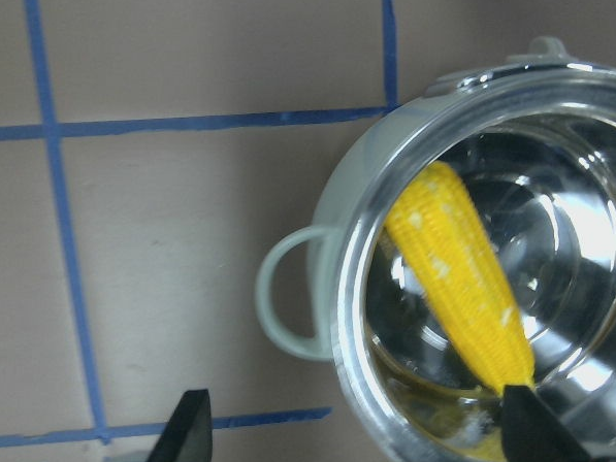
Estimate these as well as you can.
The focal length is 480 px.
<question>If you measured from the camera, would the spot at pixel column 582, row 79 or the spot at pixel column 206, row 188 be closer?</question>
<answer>the spot at pixel column 582, row 79</answer>
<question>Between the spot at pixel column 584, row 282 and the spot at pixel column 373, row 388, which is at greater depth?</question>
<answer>the spot at pixel column 584, row 282</answer>
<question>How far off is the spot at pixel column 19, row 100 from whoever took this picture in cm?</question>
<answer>36.2 centimetres</answer>
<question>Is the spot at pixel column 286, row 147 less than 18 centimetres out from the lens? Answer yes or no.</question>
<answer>no</answer>
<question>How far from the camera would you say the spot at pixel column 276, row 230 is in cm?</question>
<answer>38.9 centimetres</answer>
